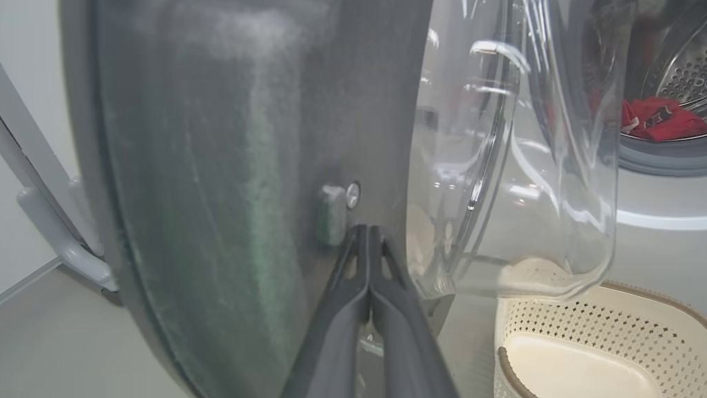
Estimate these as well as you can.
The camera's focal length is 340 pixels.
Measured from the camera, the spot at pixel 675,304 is 43.0 centimetres away.
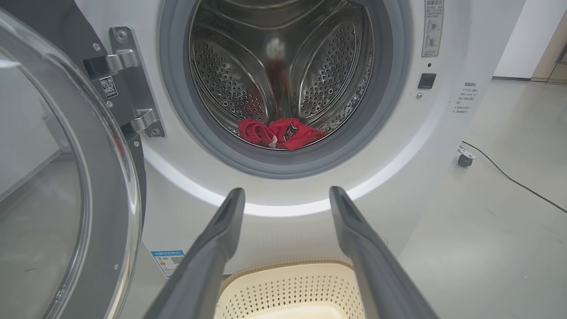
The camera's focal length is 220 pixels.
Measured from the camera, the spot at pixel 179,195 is 34.1 centimetres away.
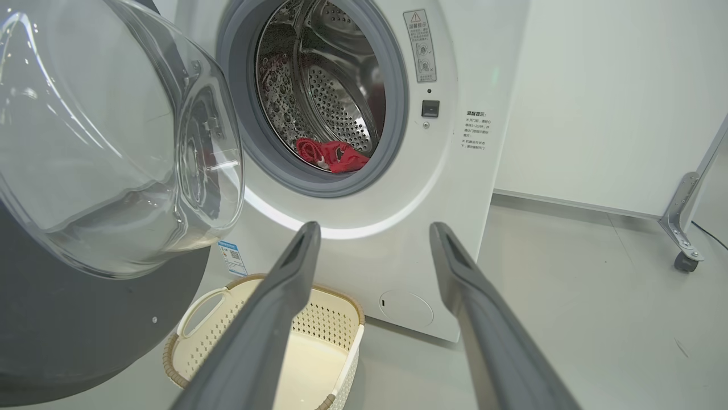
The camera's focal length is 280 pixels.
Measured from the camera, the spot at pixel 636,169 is 74.9 centimetres away.
